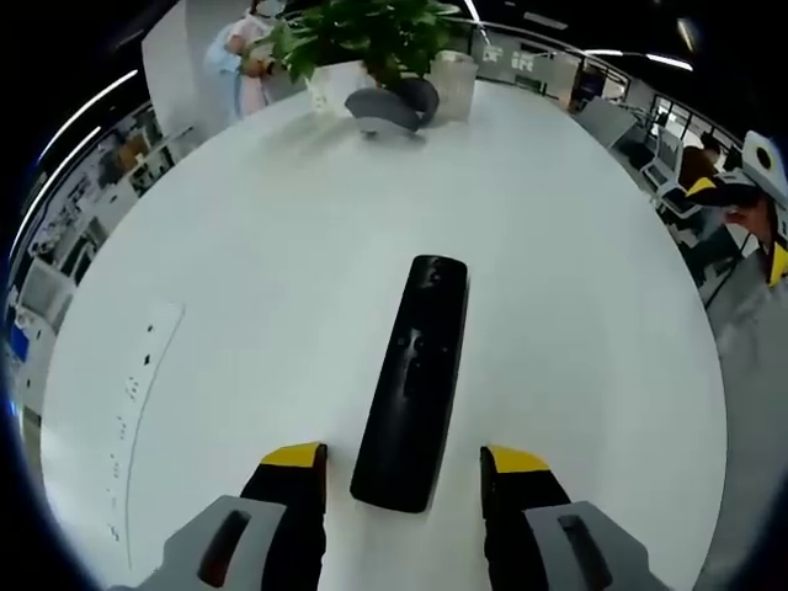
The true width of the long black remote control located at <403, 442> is 40 mm.
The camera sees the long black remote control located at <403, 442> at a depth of 116 mm.
